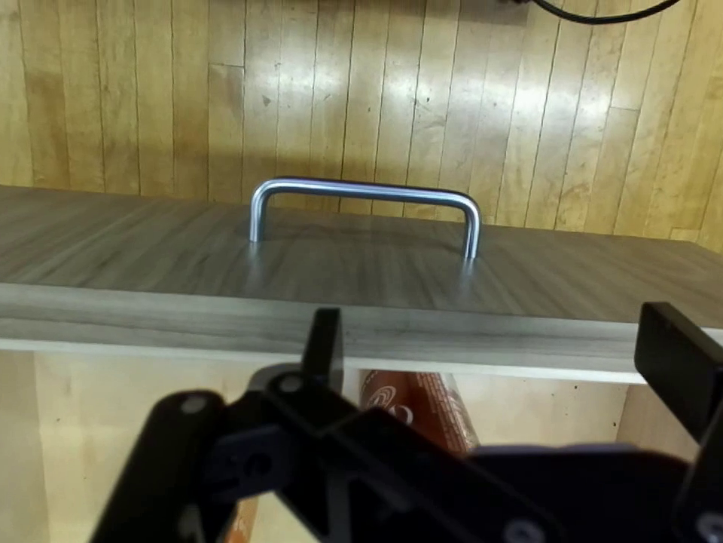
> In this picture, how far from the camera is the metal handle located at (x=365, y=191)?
251 millimeters.
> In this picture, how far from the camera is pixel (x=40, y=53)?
937 millimeters.
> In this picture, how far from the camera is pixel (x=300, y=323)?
191 millimeters.
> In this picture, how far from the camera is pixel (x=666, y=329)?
141 millimeters.
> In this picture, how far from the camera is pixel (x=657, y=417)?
288 millimeters.
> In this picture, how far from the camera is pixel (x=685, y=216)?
1064 millimeters.
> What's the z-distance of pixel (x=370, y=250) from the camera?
259 millimeters.
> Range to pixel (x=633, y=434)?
315 millimeters.
